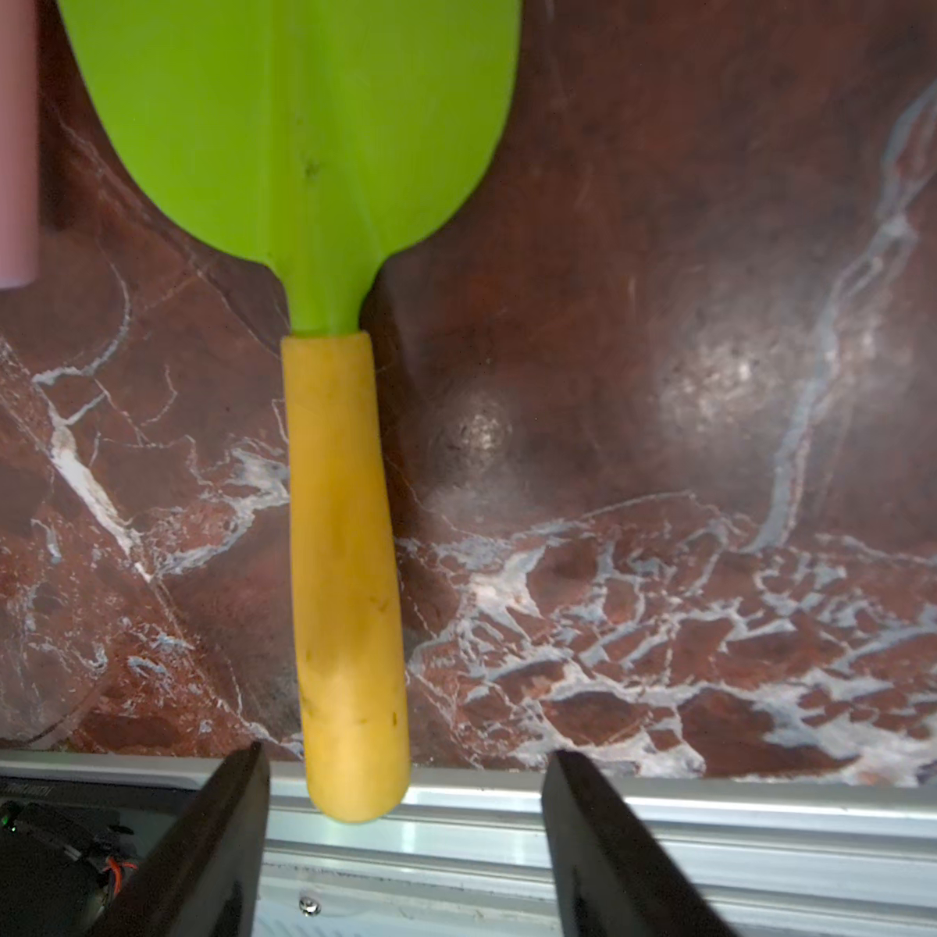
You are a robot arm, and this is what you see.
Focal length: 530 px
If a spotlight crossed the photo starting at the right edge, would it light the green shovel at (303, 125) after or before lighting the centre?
after

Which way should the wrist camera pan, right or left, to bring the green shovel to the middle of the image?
left

